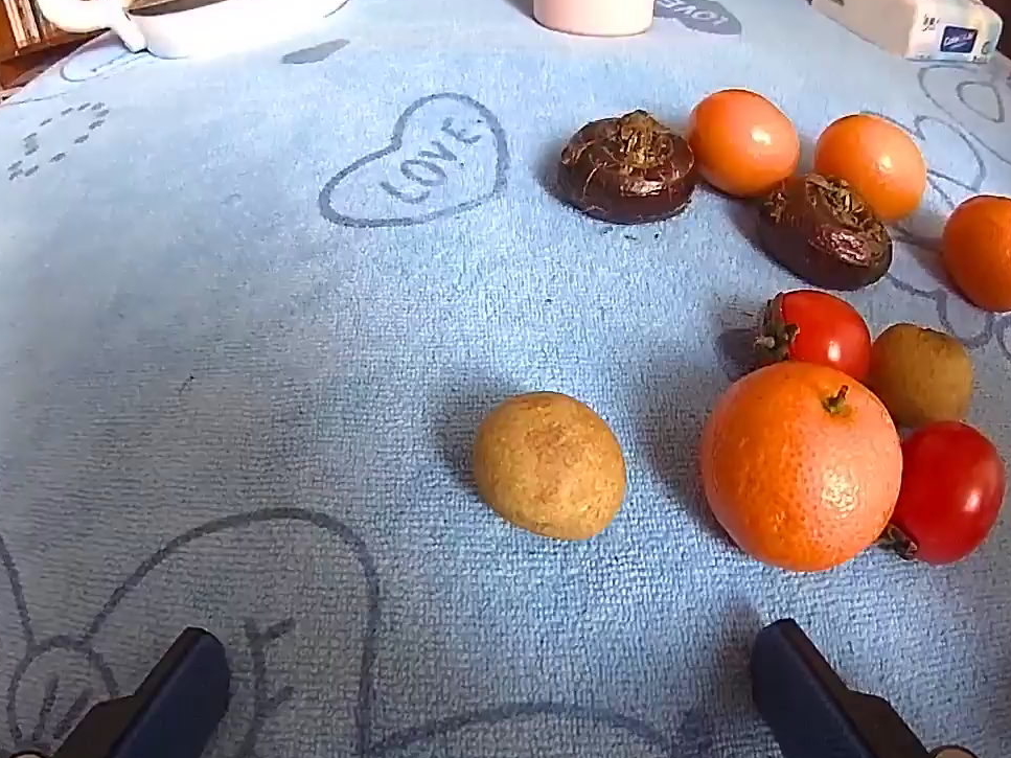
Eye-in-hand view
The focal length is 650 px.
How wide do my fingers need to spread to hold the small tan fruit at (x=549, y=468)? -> I'd say 3 cm.
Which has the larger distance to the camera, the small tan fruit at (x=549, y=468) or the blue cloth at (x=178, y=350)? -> I'd go with the blue cloth.
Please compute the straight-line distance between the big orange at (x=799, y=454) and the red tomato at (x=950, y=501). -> ~4 cm
